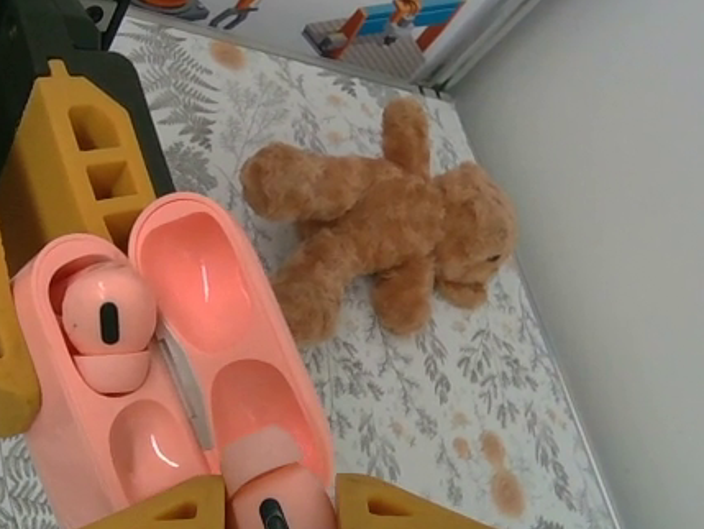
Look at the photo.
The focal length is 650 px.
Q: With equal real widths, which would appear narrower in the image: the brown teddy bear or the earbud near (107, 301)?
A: the brown teddy bear
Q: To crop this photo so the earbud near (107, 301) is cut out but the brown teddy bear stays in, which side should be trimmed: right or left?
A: left
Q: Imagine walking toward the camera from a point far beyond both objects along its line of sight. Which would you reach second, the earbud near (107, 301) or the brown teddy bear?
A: the earbud
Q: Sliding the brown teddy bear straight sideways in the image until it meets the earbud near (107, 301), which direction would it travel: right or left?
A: left
